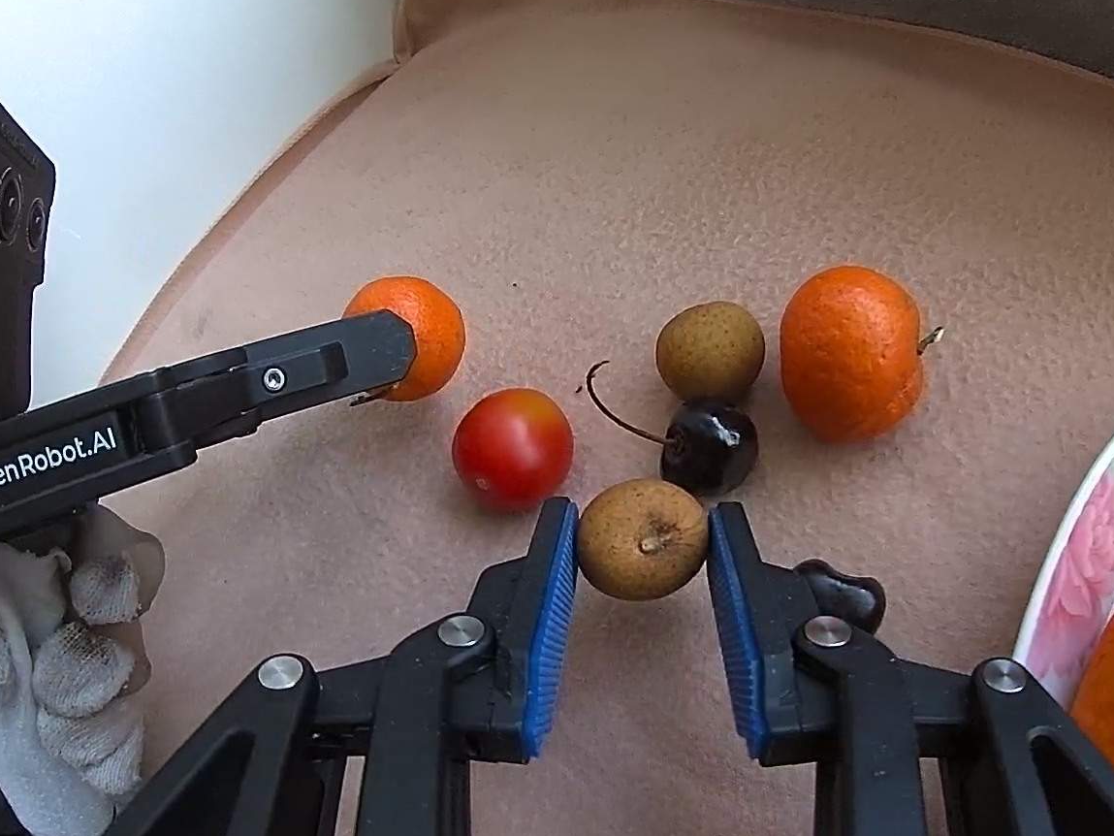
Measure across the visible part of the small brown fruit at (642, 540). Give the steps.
Real size ~ 2.4 cm
Opposite edges: (642, 479), (642, 600)
Size in the image = 600 - 479 = 121 px
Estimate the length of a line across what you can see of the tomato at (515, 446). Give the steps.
Real size ~ 3.1 cm
Opposite edges: (468, 486), (560, 410)
Size in the image = sqrt((560 - 468)**2 + (486 - 410)**2) = 119 px
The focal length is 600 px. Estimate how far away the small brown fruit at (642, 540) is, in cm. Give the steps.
Distance = focal length * real size / size in the image = 600 * 2.4 / 121 = 11.9 cm
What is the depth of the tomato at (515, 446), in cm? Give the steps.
Distance = focal length * real size / size in the image = 600 * 3.1 / 119 = 15.6 cm
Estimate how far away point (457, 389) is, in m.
0.185
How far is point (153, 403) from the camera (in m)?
0.080
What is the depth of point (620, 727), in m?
0.119
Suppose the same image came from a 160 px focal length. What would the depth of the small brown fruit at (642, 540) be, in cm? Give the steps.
Distance = focal length * real size / size in the image = 160 * 2.4 / 121 = 3.2 cm
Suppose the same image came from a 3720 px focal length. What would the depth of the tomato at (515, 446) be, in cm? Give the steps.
Distance = focal length * real size / size in the image = 3720 * 3.1 / 119 = 96.9 cm
